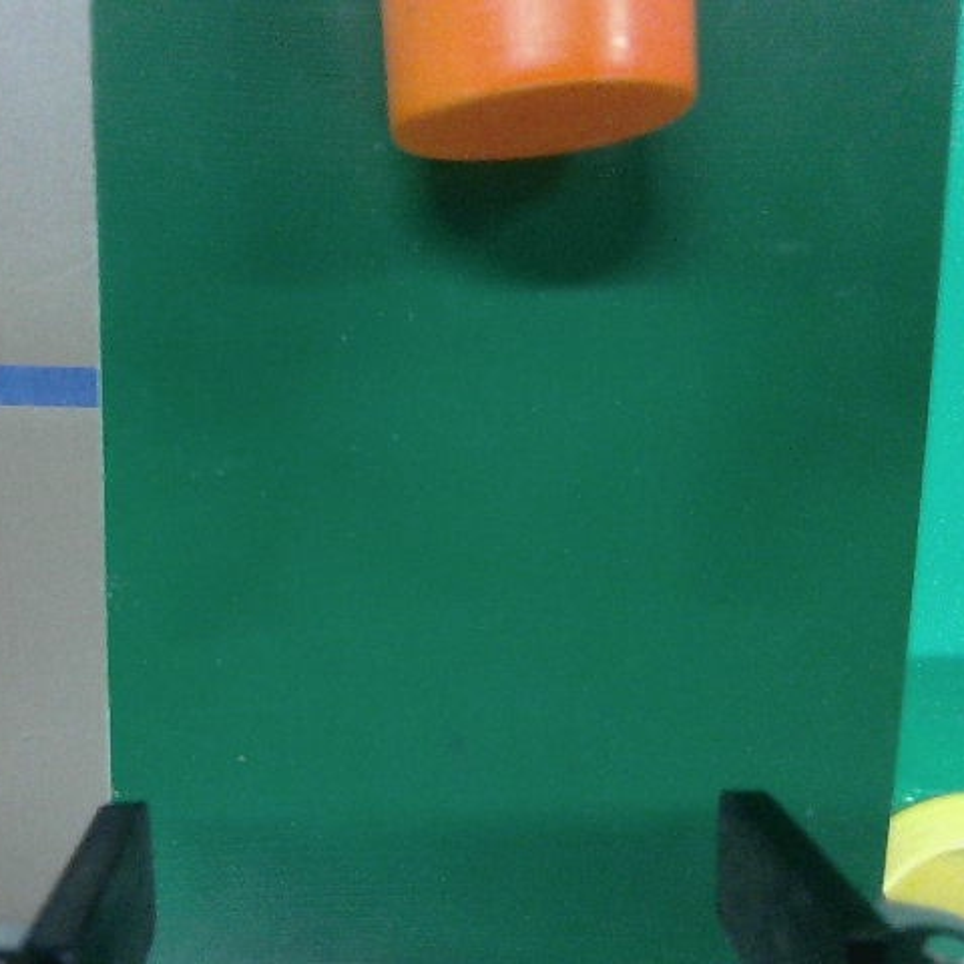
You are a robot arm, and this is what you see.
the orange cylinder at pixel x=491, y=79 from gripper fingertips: 117 mm
